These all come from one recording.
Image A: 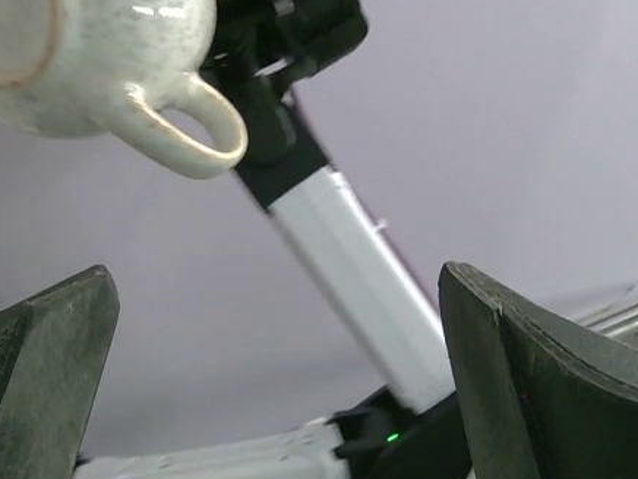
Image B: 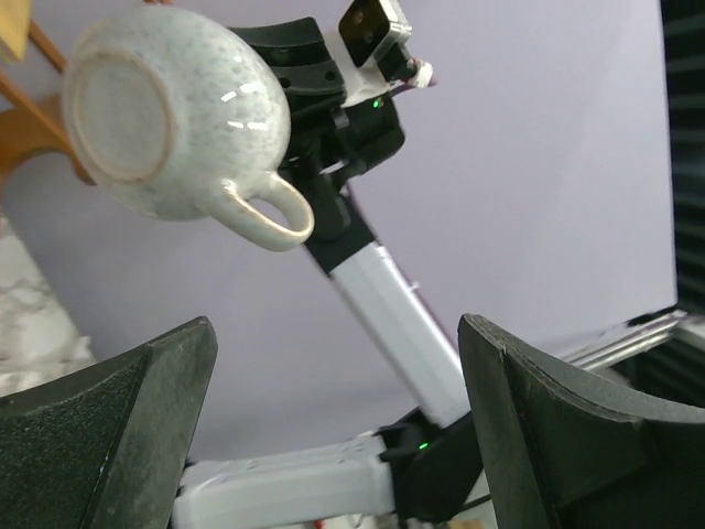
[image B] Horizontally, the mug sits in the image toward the left.
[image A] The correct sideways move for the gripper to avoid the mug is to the right.
